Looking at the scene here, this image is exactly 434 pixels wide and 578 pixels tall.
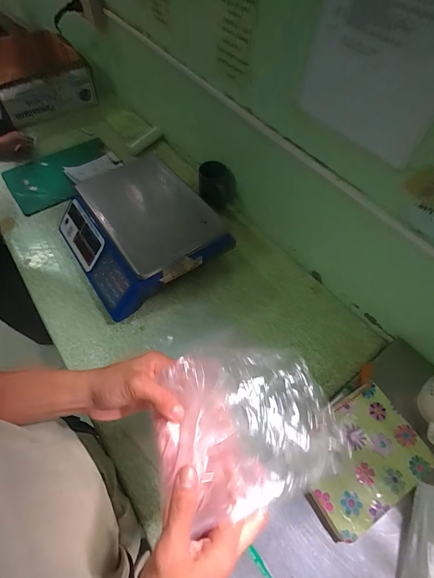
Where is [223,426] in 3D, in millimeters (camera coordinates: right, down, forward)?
(7, 155, 334)

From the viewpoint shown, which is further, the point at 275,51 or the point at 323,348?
the point at 275,51

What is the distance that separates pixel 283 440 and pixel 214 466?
0.089 meters

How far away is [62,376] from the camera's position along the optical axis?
1.120 feet

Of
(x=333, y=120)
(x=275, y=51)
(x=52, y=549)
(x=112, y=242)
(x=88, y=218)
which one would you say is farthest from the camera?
(x=275, y=51)

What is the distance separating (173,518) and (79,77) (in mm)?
1250

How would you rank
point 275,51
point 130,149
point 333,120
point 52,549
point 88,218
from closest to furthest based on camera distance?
1. point 52,549
2. point 333,120
3. point 88,218
4. point 275,51
5. point 130,149

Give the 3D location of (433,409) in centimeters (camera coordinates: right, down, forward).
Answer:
(34.4, 19.2, 47.2)

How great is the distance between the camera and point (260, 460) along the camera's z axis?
311 mm

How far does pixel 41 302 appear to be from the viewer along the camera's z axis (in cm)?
67.5

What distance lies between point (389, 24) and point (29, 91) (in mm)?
1063

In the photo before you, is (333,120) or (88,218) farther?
(88,218)

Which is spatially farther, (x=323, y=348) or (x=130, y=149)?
(x=130, y=149)

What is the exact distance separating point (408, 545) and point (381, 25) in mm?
716

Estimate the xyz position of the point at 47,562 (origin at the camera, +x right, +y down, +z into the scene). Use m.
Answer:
(-0.151, 0.242, 0.263)

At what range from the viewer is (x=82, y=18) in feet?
2.957

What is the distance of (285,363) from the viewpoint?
1.316 ft

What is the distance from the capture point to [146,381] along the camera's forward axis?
326 mm

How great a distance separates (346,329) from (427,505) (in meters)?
0.315

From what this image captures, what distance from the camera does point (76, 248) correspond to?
0.716 metres

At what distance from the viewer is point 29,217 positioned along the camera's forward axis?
812mm

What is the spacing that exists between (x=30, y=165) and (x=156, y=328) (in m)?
0.703

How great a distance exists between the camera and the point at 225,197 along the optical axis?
817 mm
